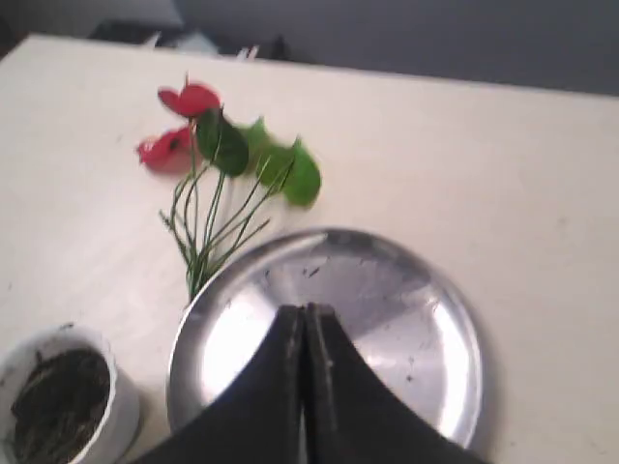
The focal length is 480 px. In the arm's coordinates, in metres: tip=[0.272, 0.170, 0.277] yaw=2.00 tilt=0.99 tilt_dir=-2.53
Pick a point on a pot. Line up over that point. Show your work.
Pot: pixel (124, 417)
Going straight down, the gripper lands: below the image
Error right in the image ≈ -0.205 m
Error up in the image ≈ 0.040 m
Image right, in the arm's axes = (cos(yaw), sin(yaw)) = (cos(2.00), sin(2.00)) = (-0.416, 0.909)
Image up, in the arm's axes = (-sin(yaw), cos(yaw)) = (-0.909, -0.416)
Move = error right × image right + error up × image up = -0.205 × (-0.416, 0.909) + 0.040 × (-0.909, -0.416) = (0.049, -0.203) m
Goal = tip + move = (0.272, 0.170) + (0.049, -0.203) = (0.321, -0.033) m
Distance to move = √(0.049² + (-0.203)²) = 0.209 m
Lined up already (within 0.02 m)? 0.209 ≥ 0.02, so no
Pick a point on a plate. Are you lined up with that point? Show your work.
Plate: pixel (407, 289)
Going straight down, the gripper lands: below the image
Error right in the image ≈ 0.020 m
Error up in the image ≈ 0.145 m
Image right, in the arm's axes = (cos(yaw), sin(yaw)) = (cos(2.00), sin(2.00)) = (-0.416, 0.909)
Image up, in the arm's axes = (-sin(yaw), cos(yaw)) = (-0.909, -0.416)
Move = error right × image right + error up × image up = 0.020 × (-0.416, 0.909) + 0.145 × (-0.909, -0.416) = (-0.140, -0.042) m
Goal = tip + move = (0.272, 0.170) + (-0.140, -0.042) = (0.132, 0.128) m
Distance to move = √((-0.140)² + (-0.042)²) = 0.146 m
Lined up (within 0.02 m)? 0.146 ≥ 0.02, so no
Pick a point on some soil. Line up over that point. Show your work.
Soil: pixel (58, 391)
Going straight down, the gripper lands: below the image
Error right in the image ≈ -0.259 m
Error up in the image ≈ 0.059 m
Image right, in the arm's axes = (cos(yaw), sin(yaw)) = (cos(2.00), sin(2.00)) = (-0.416, 0.909)
Image up, in the arm's axes = (-sin(yaw), cos(yaw)) = (-0.909, -0.416)
Move = error right × image right + error up × image up = -0.259 × (-0.416, 0.909) + 0.059 × (-0.909, -0.416) = (0.054, -0.260) m
Goal = tip + move = (0.272, 0.170) + (0.054, -0.260) = (0.326, -0.090) m
Distance to move = √(0.054² + (-0.260)²) = 0.266 m
Lined up already (within 0.02 m)? 0.266 ≥ 0.02, so no
